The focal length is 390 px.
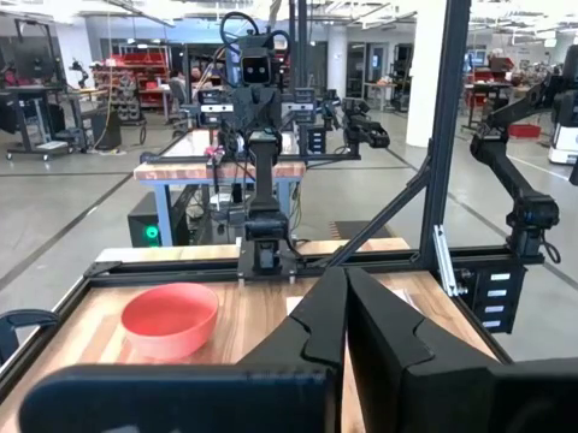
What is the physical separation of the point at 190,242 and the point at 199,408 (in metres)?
2.30

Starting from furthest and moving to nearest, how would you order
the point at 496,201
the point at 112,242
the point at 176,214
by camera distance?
the point at 496,201 → the point at 112,242 → the point at 176,214

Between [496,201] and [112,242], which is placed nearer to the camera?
[112,242]

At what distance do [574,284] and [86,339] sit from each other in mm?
2834

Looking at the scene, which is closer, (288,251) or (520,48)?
(288,251)

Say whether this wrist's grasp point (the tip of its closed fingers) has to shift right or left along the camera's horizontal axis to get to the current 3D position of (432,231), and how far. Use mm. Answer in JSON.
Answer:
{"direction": "right", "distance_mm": 276}

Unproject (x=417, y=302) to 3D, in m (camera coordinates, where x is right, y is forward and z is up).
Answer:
(0.243, 0.721, -0.163)

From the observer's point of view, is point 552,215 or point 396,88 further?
point 396,88

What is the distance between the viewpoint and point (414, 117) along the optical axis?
15.734 feet

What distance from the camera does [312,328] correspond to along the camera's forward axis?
0.07m

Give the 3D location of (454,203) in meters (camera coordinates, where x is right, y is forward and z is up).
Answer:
(1.588, 3.633, 0.120)

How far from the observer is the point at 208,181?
1.80 m

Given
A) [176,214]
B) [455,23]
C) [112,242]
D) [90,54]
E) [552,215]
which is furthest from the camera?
[90,54]

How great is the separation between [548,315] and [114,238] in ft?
10.18

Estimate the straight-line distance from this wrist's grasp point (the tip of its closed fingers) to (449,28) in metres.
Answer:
0.70

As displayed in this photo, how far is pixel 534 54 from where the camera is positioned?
450.3 centimetres

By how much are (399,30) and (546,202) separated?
4808 millimetres

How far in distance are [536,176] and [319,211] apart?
303.7 centimetres

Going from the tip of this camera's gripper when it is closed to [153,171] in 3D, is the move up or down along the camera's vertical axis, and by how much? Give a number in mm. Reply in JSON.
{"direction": "up", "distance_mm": 218}

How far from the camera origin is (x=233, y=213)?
222.2cm

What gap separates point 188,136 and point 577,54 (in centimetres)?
212.0

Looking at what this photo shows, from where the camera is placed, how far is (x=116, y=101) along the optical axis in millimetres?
5397

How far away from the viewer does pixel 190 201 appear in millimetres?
2329

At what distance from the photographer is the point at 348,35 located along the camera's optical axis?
4852 mm

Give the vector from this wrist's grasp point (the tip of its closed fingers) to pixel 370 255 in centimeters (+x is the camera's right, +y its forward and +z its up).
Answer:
(16.9, 77.6, -7.0)

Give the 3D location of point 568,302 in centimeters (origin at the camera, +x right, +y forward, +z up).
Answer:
(170.8, 224.1, -52.6)

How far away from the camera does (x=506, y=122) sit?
83.0cm
